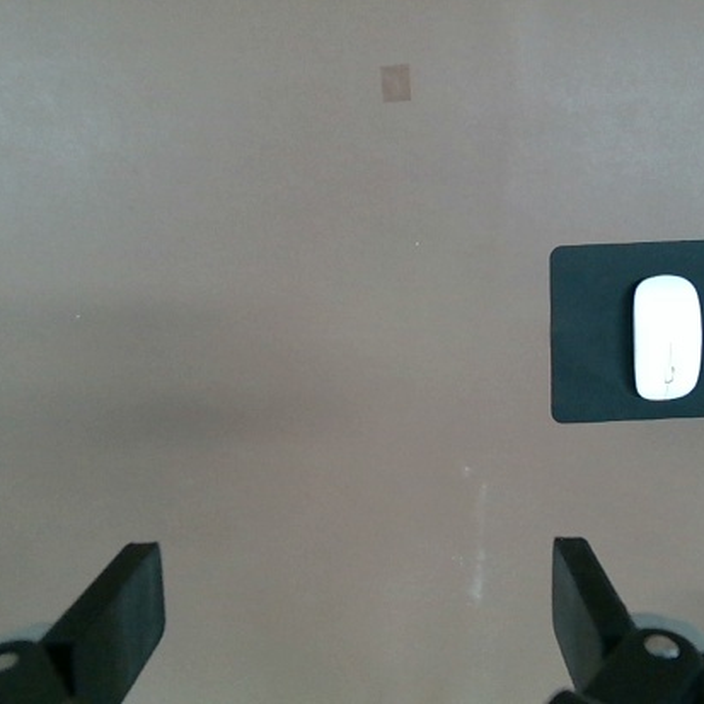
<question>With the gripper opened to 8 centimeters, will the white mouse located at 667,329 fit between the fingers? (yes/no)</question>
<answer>Yes.</answer>
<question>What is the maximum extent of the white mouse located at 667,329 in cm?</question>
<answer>11.0</answer>
